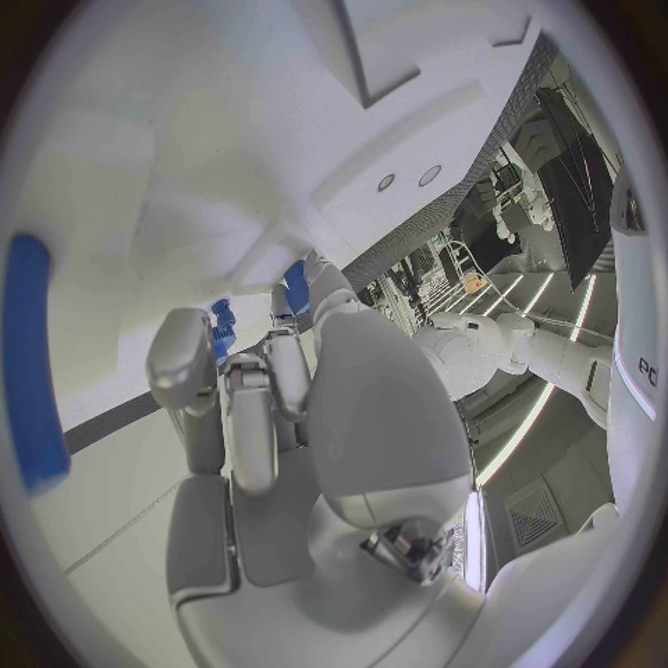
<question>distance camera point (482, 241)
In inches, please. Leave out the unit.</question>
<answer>96.9</answer>
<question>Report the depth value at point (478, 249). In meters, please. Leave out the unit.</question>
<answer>2.552</answer>
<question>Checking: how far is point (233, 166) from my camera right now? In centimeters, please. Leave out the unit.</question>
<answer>4.9</answer>
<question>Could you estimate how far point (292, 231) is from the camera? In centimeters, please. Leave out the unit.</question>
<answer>10.2</answer>
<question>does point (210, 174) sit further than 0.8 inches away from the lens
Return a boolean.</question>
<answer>true</answer>
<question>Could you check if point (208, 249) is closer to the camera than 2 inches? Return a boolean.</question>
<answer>false</answer>
